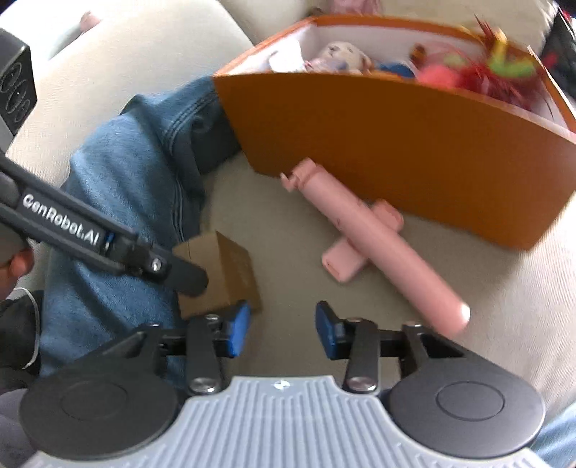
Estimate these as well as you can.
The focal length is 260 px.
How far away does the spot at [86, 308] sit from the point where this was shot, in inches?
I'd say 6.8 inches.

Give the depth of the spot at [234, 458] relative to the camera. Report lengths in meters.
It's roughly 0.038 meters from the lens.

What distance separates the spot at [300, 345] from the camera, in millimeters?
204 millimeters from the camera.

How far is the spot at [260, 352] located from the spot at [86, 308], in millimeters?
That's roughly 149 millimeters.

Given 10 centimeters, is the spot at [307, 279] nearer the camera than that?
nope

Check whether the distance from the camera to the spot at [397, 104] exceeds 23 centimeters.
nope

